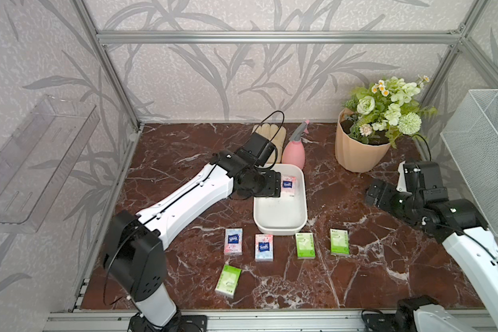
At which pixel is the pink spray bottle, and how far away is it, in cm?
(293, 150), 98.9 cm
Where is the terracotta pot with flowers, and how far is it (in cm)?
(376, 116), 87.5 cm
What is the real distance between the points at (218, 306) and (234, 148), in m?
0.558
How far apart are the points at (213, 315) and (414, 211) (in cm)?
57.6
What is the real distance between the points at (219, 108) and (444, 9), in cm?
85.1
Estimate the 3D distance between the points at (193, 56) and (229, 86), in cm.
17.3
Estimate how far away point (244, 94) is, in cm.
116.4
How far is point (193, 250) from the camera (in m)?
0.885
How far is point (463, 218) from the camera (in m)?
0.504
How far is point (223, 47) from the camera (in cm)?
101.1
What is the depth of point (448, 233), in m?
0.499
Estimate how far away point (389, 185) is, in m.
0.688
